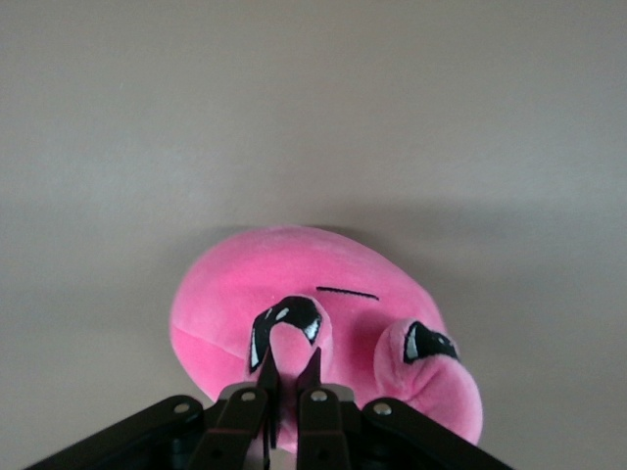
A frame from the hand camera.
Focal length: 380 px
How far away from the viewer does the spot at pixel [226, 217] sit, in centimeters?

The depth of the spot at pixel [226, 217] is 32.1 centimeters.

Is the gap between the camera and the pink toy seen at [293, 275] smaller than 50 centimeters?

yes

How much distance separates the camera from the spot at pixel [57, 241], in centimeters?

From the lens, the spot at pixel [57, 241] is about 31.6 centimeters away.

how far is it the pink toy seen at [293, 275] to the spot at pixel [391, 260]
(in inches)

The 3D distance between the pink toy seen at [293, 275] and the spot at pixel [391, 260] comes to 5.5 inches.

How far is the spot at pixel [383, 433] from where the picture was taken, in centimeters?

In camera coordinates, the spot at pixel [383, 433] has a depth of 10.2 centimeters.

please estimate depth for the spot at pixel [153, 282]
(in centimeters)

The estimated depth of the spot at pixel [153, 282] from the camera is 32.4 centimeters.

